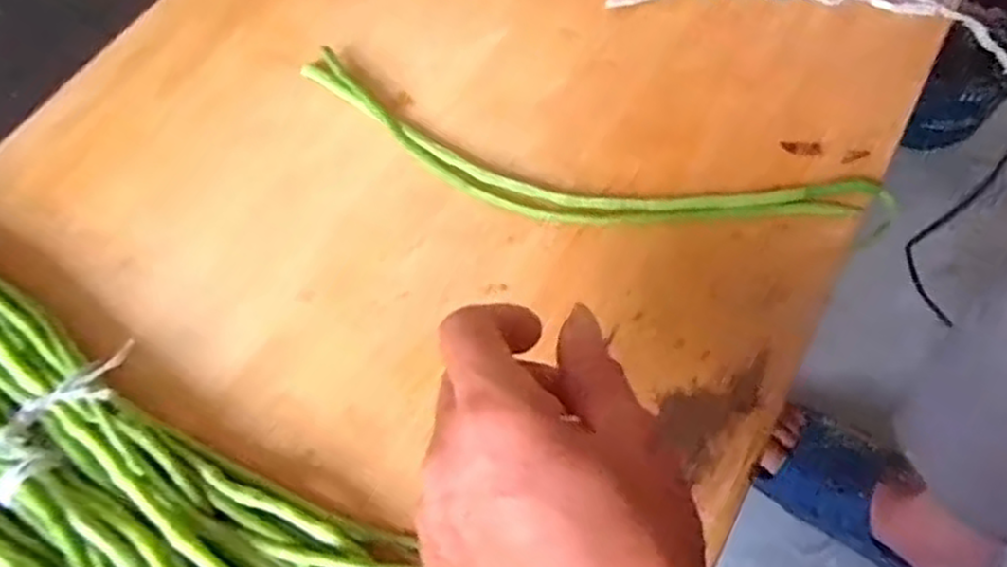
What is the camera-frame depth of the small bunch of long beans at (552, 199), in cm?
45.0
